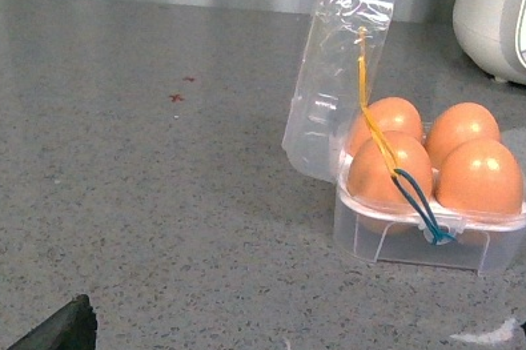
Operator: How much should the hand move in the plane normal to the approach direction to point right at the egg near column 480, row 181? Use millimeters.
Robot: Move the gripper 92mm right and 45mm down.
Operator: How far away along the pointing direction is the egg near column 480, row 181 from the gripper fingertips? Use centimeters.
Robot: 14.1cm forward.
